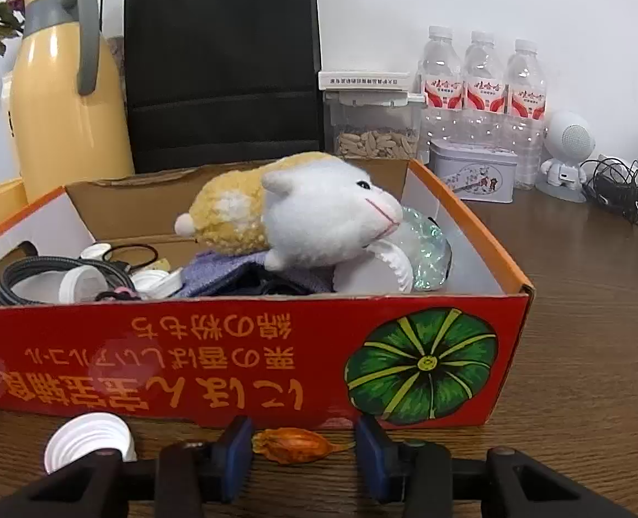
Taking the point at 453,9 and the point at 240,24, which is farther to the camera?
the point at 453,9

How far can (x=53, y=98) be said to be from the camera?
0.34 metres

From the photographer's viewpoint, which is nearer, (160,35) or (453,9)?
(160,35)

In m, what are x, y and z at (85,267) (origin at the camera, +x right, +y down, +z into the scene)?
(-0.131, 0.001, 0.205)

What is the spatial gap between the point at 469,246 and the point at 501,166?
1.054ft

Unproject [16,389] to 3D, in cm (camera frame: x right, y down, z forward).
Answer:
(-15.2, 5.9, 15.7)

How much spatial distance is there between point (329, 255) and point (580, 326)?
19.0 cm

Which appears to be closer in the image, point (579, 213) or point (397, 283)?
point (397, 283)

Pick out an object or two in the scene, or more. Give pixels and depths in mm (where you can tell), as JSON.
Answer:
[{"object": "plush toy", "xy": [304, 222], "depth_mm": 171}, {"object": "red cardboard box", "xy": [193, 354], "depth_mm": 143}, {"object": "tin", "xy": [472, 175], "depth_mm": 467}, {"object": "larger ribbed white cap", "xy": [89, 446]}, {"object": "dried orange flower bud", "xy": [296, 446], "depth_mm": 145}]

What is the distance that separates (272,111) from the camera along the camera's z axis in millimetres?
480

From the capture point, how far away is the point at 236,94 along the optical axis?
1.562ft

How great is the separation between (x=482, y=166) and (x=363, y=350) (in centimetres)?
39.9

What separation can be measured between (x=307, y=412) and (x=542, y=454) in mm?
108

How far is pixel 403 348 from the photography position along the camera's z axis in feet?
0.46

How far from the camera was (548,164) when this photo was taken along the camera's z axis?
0.55 metres

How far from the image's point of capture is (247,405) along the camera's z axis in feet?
0.51

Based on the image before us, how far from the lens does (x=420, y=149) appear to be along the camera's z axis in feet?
1.64

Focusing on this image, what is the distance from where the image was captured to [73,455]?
0.13 meters
